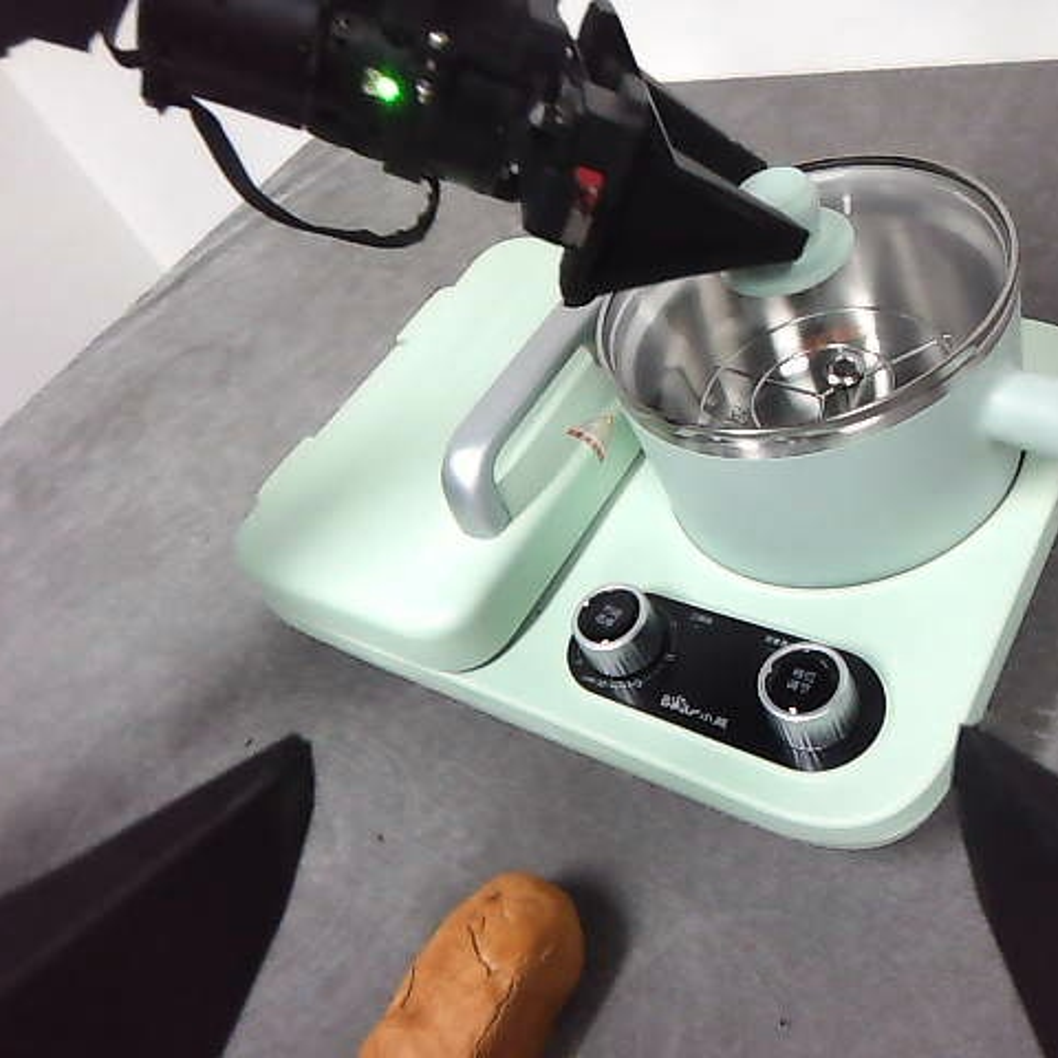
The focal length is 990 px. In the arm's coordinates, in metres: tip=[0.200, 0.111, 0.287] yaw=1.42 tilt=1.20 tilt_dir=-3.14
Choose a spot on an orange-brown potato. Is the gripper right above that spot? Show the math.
Orange-brown potato: pixel (479, 970)
Going straight down, the gripper lands: below the picture
Gap right in the picture ≈ -0.139 m
Gap up in the picture ≈ 0.073 m
Picture right, in the arm's axes = (cos(yaw), sin(yaw)) = (cos(1.42), sin(1.42)) = (0.150, 0.989)
Picture up, in the arm's axes = (-sin(yaw), cos(yaw)) = (-0.989, 0.150)
Move = gap right × picture right + gap up × picture up = -0.139 × (0.150, 0.989) + 0.073 × (-0.989, 0.150) = (-0.093, -0.127) m
Target = tip + move = (0.200, 0.111) + (-0.093, -0.127) = (0.107, -0.016) m
Distance to move = √((-0.093)² + (-0.127)²) = 0.157 m
Lined up (within 0.02 m)? 0.157 ≥ 0.02, so no
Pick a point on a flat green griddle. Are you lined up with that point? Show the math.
Flat green griddle: pixel (384, 519)
Going straight down, the gripper lands: below the picture
Gap right in the picture ≈ -0.182 m
Gap up in the picture ≈ 0.260 m
Picture right, in the arm's axes = (cos(yaw), sin(yaw)) = (cos(1.42), sin(1.42)) = (0.150, 0.989)
Picture up, in the arm's axes = (-sin(yaw), cos(yaw)) = (-0.989, 0.150)
Move = gap right × picture right + gap up × picture up = -0.182 × (0.150, 0.989) + 0.260 × (-0.989, 0.150) = (-0.284, -0.141) m
Target = tip + move = (0.200, 0.111) + (-0.284, -0.141) = (-0.084, -0.030) m
Distance to move = √((-0.284)² + (-0.141)²) = 0.317 m
Lined up (within 0.02 m)? 0.317 ≥ 0.02, so no
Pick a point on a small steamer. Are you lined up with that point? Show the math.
Small steamer: pixel (836, 497)
Going straight down, the gripper lands: below the picture
Gap right in the picture ≈ 0.020 m
Gap up in the picture ≈ 0.190 m
Picture right, in the arm's axes = (cos(yaw), sin(yaw)) = (cos(1.42), sin(1.42)) = (0.150, 0.989)
Picture up, in the arm's axes = (-sin(yaw), cos(yaw)) = (-0.989, 0.150)
Move = gap right × picture right + gap up × picture up = 0.020 × (0.150, 0.989) + 0.190 × (-0.989, 0.150) = (-0.185, 0.048) m
Target = tip + move = (0.200, 0.111) + (-0.185, 0.048) = (0.015, 0.159) m
Distance to move = √((-0.185)² + 0.048²) = 0.191 m
Lined up (within 0.02 m)? 0.191 ≥ 0.02, so no
